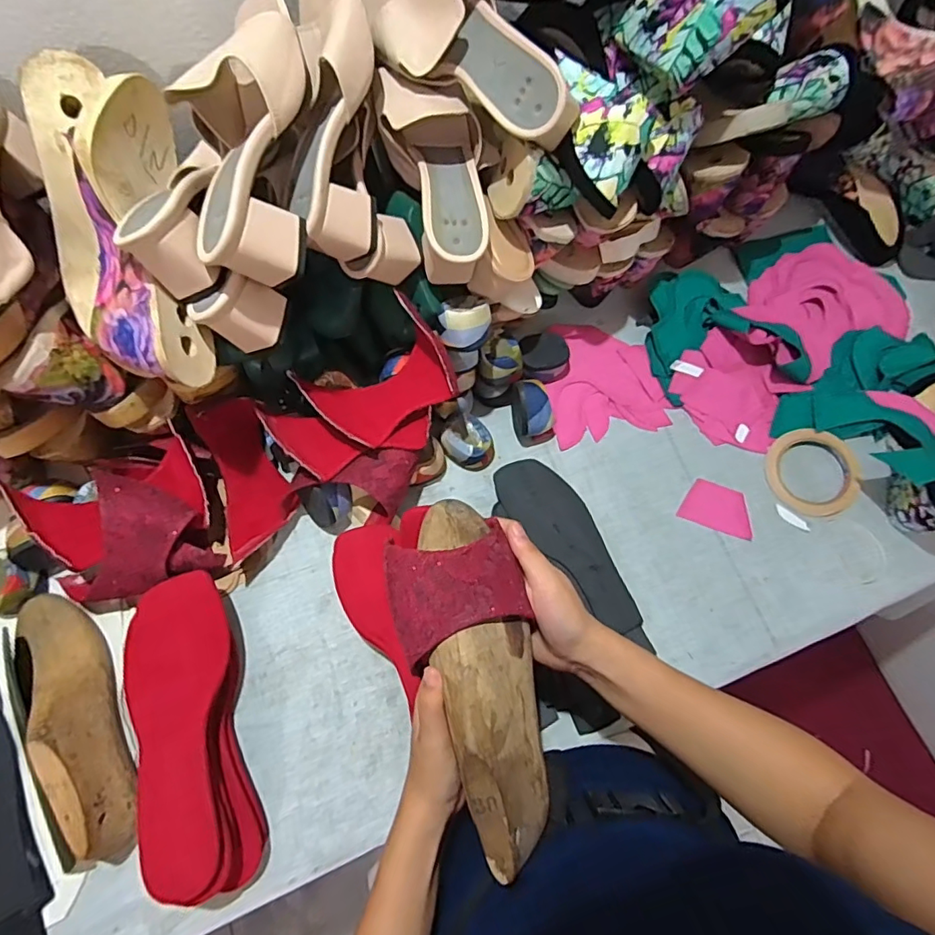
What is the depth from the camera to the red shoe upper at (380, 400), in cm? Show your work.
Edge pixels: (331, 426), (434, 333)
Physical span parallel to the image plane ≈ 13.6 cm
Span in the image = √((434 - 331)² + (426 - 333)²) = 139 px
Focal length ≈ 530 px
Depth = focal length × physical span / span in the image = 530 × 13.6 / 139 = 51.9 cm
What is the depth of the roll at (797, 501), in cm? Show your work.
Edge pixels: (765, 473), (860, 473)
Physical span parallel to the image plane ≈ 10.9 cm
Span in the image = 860 - 765 = 95 px
Depth = focal length × physical span / span in the image = 530 × 10.9 / 95 = 60.8 cm
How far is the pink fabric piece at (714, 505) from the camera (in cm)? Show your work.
Edge pixels: (677, 509), (753, 536)
Physical span parallel to the image plane ≈ 9.1 cm
Span in the image = √((753 - 677)² + (536 - 509)²) = 81 px
Depth = focal length × physical span / span in the image = 530 × 9.1 / 81 = 59.5 cm
